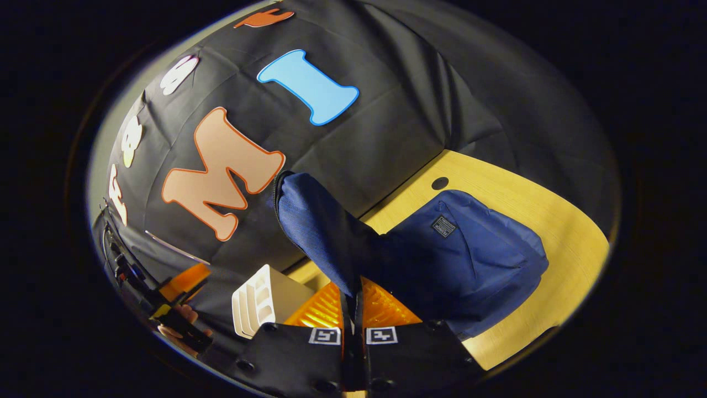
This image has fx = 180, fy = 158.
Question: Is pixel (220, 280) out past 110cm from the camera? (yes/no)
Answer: No

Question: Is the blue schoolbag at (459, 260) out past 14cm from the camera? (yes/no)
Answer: Yes

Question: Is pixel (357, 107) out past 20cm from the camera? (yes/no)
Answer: Yes

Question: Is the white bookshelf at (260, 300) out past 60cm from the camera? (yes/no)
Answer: No

